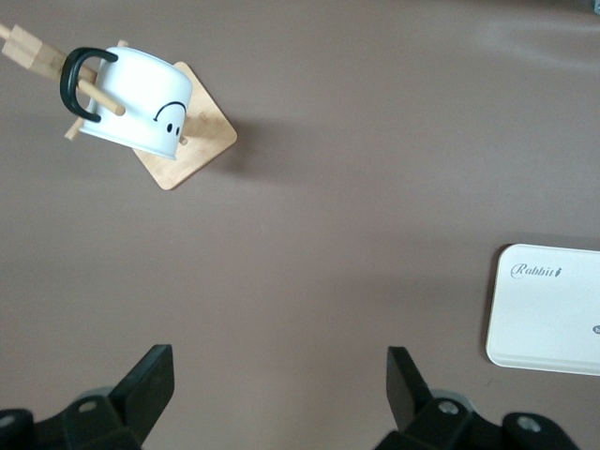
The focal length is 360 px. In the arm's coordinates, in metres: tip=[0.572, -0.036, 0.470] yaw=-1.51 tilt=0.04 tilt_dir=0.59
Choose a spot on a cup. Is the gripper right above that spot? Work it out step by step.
Cup: pixel (153, 89)
Spot straight below the gripper: (303, 249)
Gap right in the image ≈ -0.133 m
Gap up in the image ≈ 0.186 m
Image right, in the arm's axes = (cos(yaw), sin(yaw)) = (cos(-1.51), sin(-1.51)) = (0.061, -0.998)
Image up, in the arm's axes = (-sin(yaw), cos(yaw)) = (0.998, 0.061)
Move = gap right · image right + gap up · image up = -0.133 · (0.061, -0.998) + 0.186 · (0.998, 0.061) = (0.178, 0.144) m
New position = tip + move = (0.572, -0.036) + (0.178, 0.144) = (0.750, 0.108) m
Distance to move = √(0.178² + 0.144²) = 0.229 m
Lined up (within 0.02 m)? 0.229 ≥ 0.02, so no
